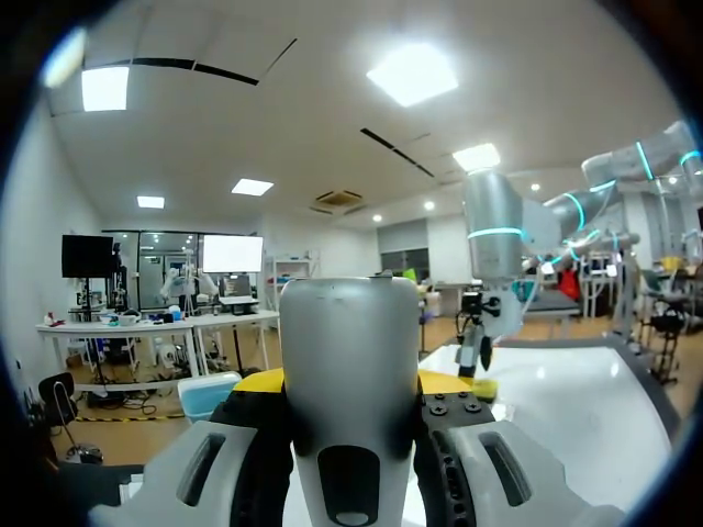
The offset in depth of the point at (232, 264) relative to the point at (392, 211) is -10.3 feet.
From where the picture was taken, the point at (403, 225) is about 19.1 feet away.
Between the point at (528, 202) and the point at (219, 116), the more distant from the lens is the point at (219, 116).
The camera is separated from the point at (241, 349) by 10.5 feet.
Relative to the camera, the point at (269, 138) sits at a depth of 7.3 feet.
